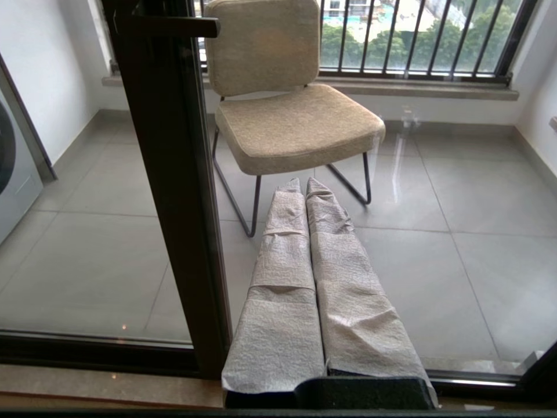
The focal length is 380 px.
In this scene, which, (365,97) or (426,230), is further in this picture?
(365,97)

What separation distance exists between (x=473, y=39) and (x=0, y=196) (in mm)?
2302

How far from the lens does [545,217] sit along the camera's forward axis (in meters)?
1.628

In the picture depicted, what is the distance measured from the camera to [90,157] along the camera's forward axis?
1878 millimetres

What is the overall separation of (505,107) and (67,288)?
88.11 inches

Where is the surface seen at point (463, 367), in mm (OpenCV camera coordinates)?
(566, 485, 1154)

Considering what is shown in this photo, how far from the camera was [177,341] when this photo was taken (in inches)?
46.71

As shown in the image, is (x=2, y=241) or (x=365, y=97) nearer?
(x=2, y=241)

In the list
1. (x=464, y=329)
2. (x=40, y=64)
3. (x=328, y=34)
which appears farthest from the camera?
(x=328, y=34)

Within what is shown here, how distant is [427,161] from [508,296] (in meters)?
0.781

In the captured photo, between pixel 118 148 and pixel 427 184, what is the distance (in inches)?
60.28

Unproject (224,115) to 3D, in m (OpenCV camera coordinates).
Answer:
(-0.206, -0.359, 1.484)

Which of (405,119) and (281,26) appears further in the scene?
(405,119)

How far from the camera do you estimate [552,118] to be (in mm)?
1808

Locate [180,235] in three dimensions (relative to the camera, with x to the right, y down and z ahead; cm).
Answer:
(-17.0, 4.8, 66.3)

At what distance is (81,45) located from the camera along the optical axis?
1.881m

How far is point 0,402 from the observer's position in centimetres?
101.5

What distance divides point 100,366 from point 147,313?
221 mm

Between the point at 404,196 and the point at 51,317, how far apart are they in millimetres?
1462

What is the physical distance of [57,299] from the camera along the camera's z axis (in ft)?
4.295

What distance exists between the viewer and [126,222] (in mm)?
1574

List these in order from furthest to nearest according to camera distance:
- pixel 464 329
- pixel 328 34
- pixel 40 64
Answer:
pixel 328 34 → pixel 40 64 → pixel 464 329

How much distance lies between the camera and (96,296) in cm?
131.7
